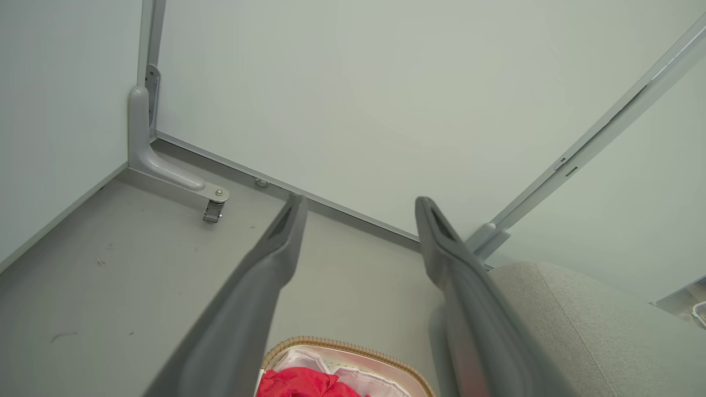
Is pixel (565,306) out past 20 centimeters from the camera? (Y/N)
Y
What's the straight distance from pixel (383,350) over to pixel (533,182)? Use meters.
0.610 meters
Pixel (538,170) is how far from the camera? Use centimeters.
72.4 centimeters
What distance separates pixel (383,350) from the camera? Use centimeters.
63.0 centimeters
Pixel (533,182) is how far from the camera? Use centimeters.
74.7 centimeters
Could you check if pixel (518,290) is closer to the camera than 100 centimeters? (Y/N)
Y
